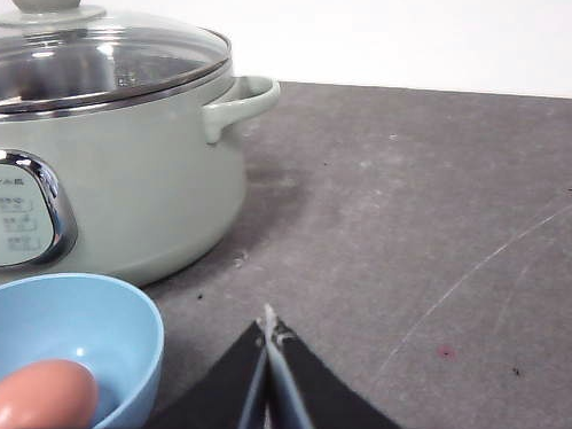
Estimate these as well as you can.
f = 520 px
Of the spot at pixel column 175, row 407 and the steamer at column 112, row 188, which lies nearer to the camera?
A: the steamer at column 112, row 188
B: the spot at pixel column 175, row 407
B

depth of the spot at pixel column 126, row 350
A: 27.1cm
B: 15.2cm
A

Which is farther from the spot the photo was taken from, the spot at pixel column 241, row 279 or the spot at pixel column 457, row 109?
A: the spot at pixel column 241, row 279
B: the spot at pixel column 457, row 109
B

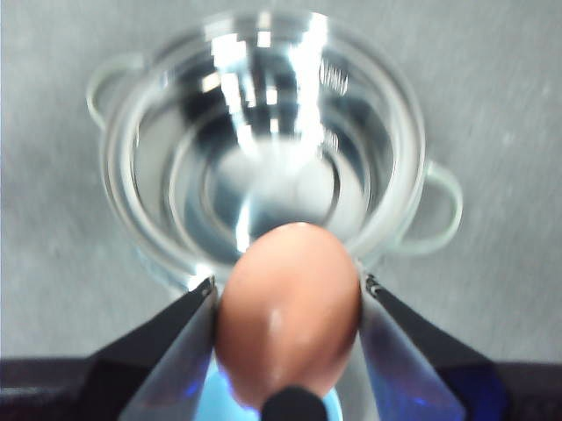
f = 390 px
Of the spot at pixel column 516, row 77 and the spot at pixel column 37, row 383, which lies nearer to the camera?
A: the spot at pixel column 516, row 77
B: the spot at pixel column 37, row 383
B

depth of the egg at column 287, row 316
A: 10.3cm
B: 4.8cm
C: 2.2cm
A

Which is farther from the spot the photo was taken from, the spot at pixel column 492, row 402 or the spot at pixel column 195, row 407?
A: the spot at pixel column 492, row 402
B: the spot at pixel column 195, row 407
B

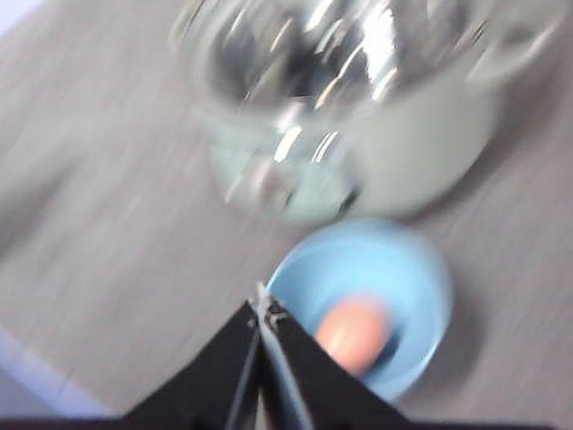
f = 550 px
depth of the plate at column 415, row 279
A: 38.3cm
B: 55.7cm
A

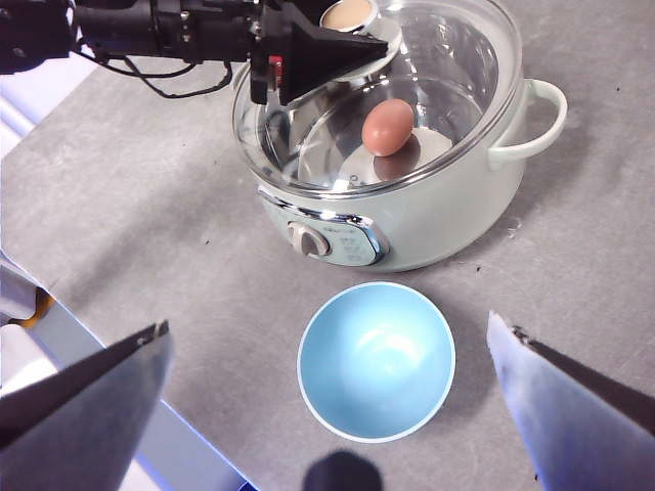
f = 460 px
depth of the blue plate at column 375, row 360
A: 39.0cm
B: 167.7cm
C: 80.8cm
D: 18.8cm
A

